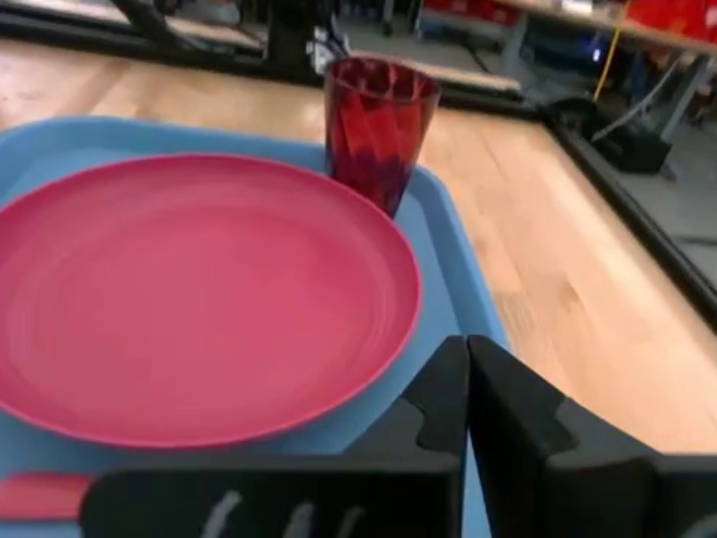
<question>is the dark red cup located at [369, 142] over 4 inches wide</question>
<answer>nope</answer>
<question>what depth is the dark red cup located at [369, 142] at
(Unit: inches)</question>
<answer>about 13.5 inches</answer>
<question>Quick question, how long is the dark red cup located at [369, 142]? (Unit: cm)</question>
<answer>about 10.3 centimetres</answer>
